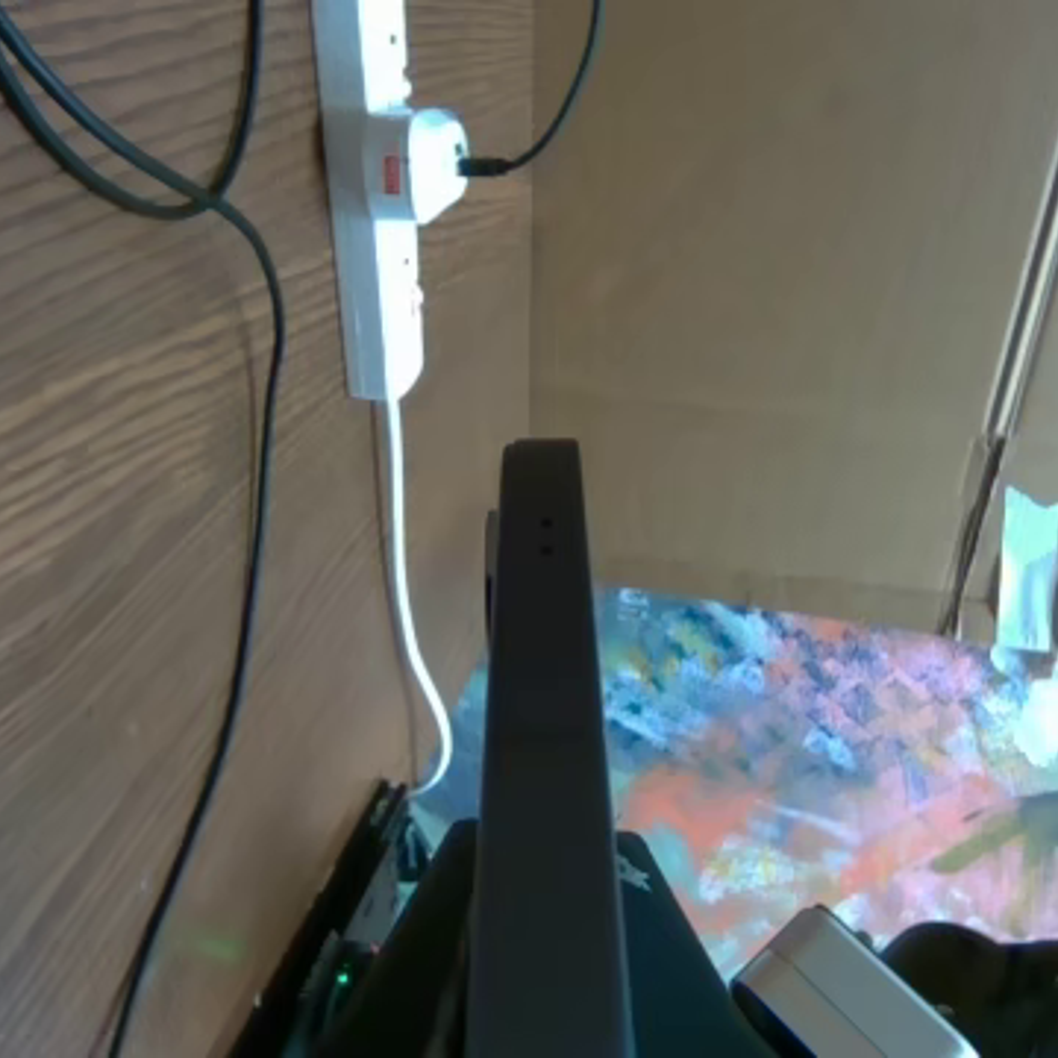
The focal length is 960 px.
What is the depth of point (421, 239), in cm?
59.9
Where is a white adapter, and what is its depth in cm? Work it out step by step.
Location: (392, 145)
Opposite edges: (329, 202), (464, 189)
Size in the image = √((464 − 329)² + (202 − 189)²) = 136 px
Real size ≈ 6.7 cm
Distance from the camera = focal length × real size ÷ size in the image = 960 × 6.7 ÷ 136 = 47.3 cm
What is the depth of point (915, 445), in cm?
86.6
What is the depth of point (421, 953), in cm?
6.6
